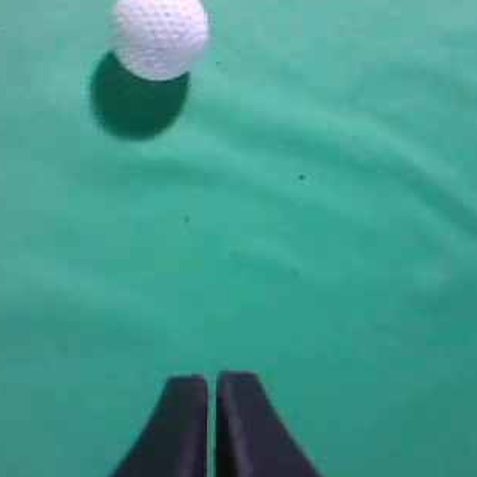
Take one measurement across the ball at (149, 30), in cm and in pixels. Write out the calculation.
Real span ≈ 3.6 cm
Opposite edges: (115, 30), (207, 30)
Span in pixels = 207 - 115 = 92 px
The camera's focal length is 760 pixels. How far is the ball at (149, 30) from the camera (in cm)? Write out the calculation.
Depth = focal length * real span / span in pixels = 760 * 3.6 / 92 = 29.7 cm
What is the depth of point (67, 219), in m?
0.30
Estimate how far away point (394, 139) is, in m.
0.33
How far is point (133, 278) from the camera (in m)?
0.30
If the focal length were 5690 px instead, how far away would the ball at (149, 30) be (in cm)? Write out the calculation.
Depth = focal length * real span / span in pixels = 5690 * 3.6 / 92 = 222.7 cm
